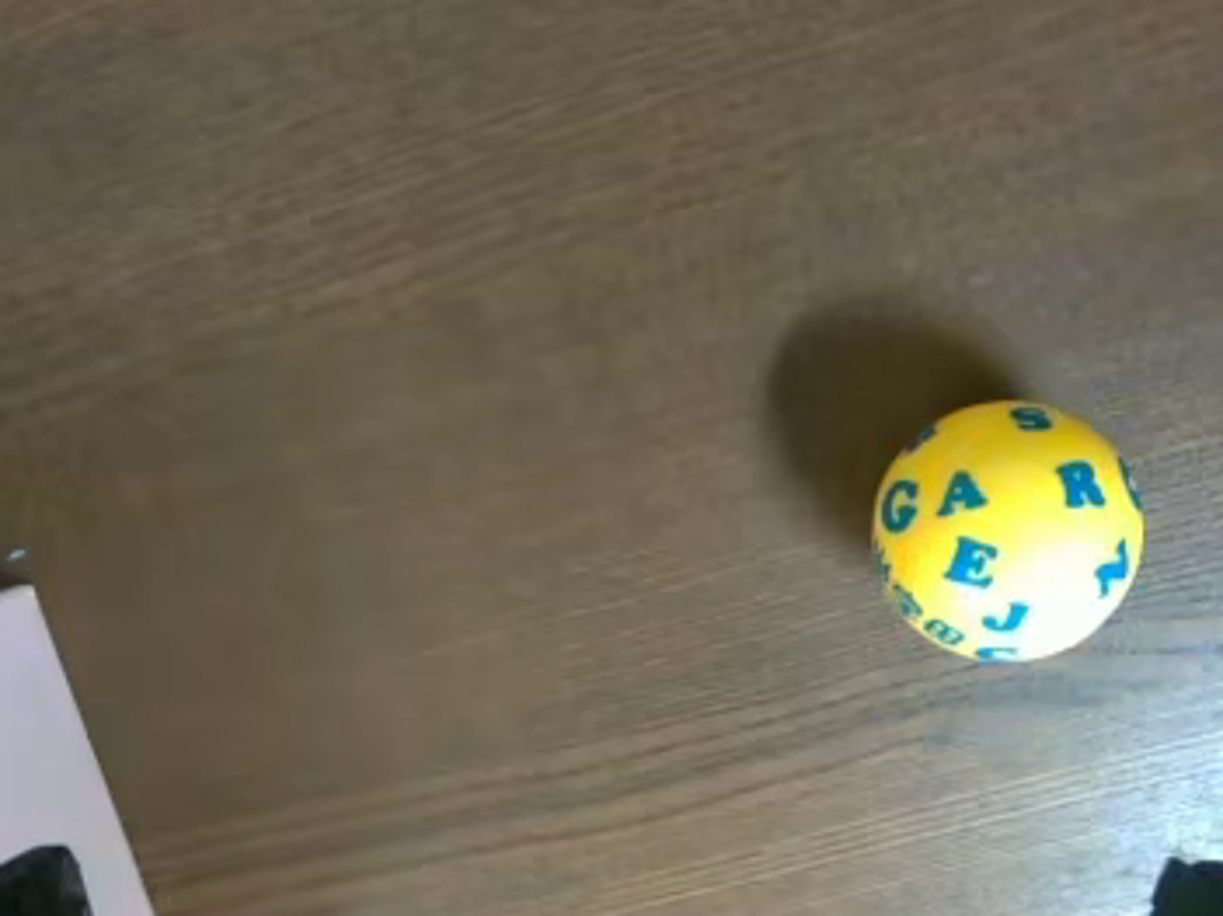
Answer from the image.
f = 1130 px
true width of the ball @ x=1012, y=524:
6.2 centimeters
